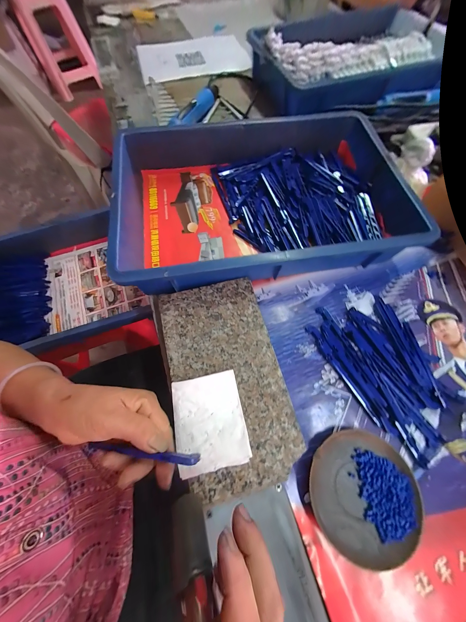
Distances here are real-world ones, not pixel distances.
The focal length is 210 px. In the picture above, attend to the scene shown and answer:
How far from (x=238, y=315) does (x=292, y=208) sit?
21.7cm

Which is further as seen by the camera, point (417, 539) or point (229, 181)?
point (229, 181)

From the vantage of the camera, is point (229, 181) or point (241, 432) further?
point (229, 181)

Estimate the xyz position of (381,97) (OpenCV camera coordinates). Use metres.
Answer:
(0.329, -0.472, 0.455)

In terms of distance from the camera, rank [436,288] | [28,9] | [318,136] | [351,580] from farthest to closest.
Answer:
1. [28,9]
2. [318,136]
3. [436,288]
4. [351,580]

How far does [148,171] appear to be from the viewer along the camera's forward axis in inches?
15.35

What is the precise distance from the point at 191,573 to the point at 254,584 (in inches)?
1.48

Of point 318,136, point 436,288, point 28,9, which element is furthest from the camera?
point 28,9

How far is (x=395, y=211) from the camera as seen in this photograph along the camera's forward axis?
0.374 meters

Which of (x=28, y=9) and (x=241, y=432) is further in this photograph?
(x=28, y=9)

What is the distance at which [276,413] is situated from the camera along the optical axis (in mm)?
238

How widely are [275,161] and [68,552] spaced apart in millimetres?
603

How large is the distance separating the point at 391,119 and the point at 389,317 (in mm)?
442

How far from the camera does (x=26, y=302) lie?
470 mm

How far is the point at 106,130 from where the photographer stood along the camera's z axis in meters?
0.881

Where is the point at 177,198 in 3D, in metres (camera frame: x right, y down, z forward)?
(-0.103, -0.207, 0.380)

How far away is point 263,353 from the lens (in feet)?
0.860

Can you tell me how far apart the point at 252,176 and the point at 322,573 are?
21.43 inches

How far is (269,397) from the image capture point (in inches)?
9.59

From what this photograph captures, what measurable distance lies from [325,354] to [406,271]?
0.207 m

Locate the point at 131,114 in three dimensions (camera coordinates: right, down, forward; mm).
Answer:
(-239, -463, 485)

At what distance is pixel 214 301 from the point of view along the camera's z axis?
28.7 centimetres

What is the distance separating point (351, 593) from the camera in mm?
201
